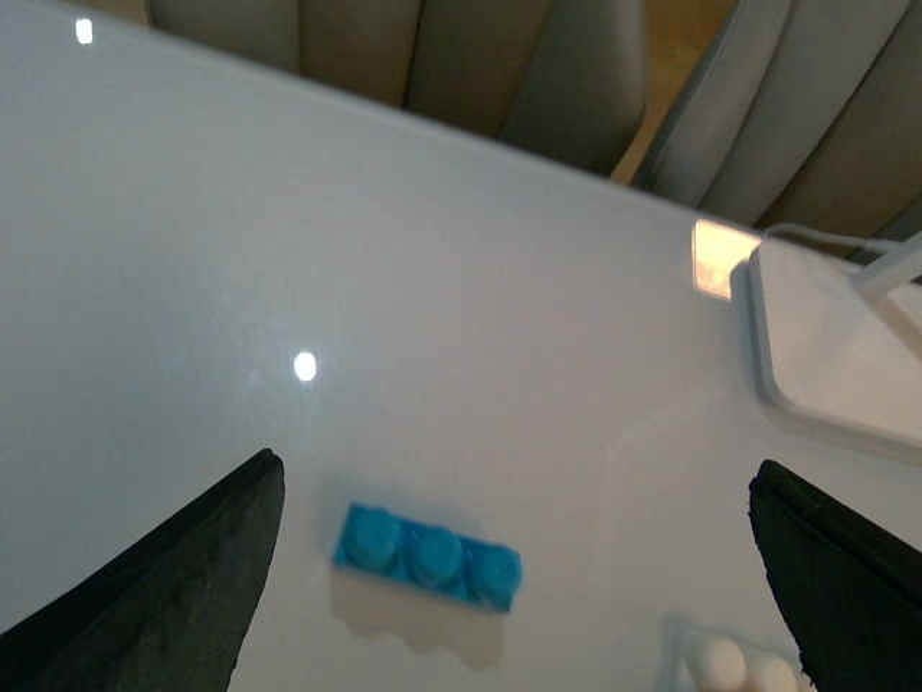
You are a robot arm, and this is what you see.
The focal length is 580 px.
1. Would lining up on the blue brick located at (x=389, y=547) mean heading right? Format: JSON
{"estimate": false}
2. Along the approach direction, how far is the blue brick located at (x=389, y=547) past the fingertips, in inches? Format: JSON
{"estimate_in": 5.9}
